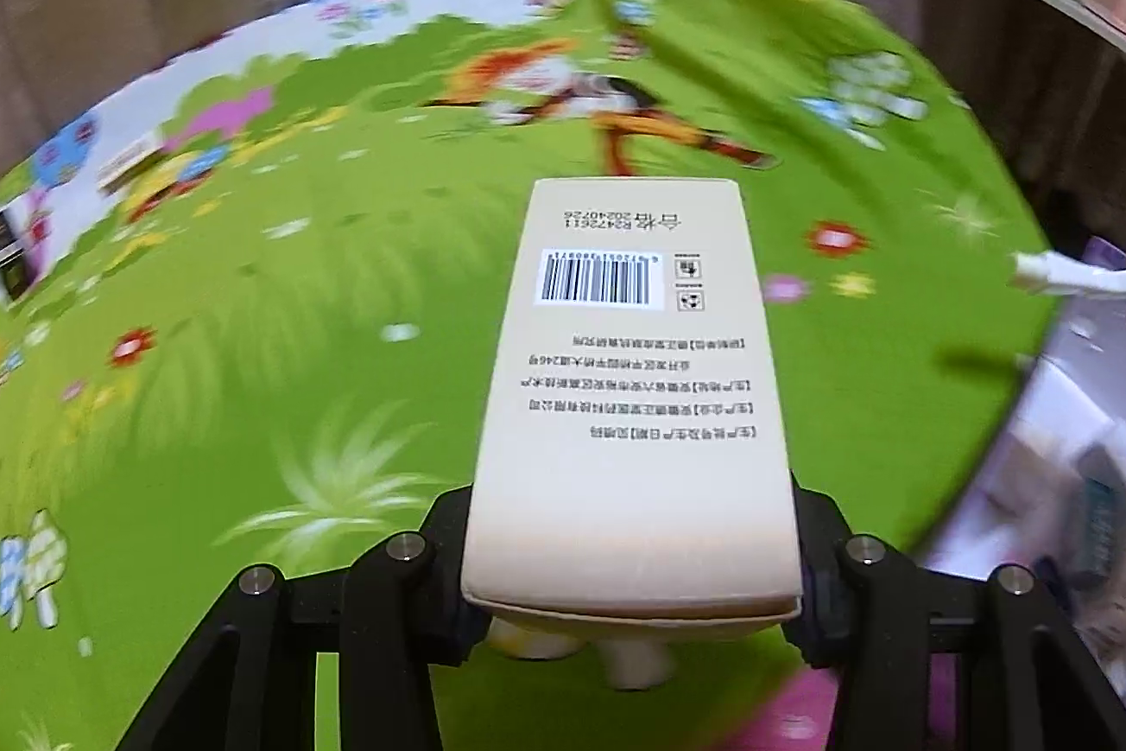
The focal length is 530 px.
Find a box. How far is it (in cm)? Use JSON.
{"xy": [634, 501], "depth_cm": 7.6}
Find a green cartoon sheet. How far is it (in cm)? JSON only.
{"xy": [211, 365], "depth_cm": 20.0}
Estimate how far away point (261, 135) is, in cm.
34.4
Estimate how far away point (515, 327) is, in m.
0.10
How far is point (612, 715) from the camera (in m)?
0.12
